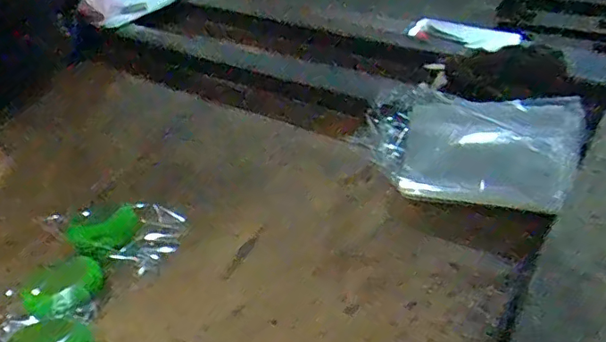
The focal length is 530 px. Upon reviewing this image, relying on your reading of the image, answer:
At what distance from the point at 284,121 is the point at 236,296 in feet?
1.104

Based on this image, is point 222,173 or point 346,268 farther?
point 222,173

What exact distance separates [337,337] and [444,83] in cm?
42.7

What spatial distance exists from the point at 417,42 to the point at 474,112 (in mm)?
386

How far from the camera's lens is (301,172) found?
29.90 inches

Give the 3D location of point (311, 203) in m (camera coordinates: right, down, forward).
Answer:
(0.011, 0.044, 0.721)

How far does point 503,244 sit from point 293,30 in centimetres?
50.0

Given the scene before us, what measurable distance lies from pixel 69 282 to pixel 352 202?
35.9cm

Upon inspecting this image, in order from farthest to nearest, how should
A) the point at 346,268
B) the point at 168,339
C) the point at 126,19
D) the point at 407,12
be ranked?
the point at 126,19
the point at 407,12
the point at 346,268
the point at 168,339

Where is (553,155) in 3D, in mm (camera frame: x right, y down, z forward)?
(298, -18, 637)

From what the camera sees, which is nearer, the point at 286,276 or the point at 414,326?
the point at 414,326

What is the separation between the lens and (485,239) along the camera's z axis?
0.648 m

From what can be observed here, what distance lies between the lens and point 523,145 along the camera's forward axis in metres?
0.639

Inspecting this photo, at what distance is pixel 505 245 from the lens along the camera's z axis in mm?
631

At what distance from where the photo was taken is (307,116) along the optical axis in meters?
0.886

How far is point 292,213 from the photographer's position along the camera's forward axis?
2.341 ft

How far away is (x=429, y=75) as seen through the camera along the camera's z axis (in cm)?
79.5

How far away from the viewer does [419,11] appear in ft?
3.438

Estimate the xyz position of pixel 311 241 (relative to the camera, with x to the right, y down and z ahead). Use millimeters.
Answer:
(10, 89, 671)

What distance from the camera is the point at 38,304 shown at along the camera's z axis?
0.582 m

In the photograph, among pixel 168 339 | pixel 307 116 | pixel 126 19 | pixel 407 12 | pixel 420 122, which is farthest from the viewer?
pixel 126 19

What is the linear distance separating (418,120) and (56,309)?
50.5 centimetres
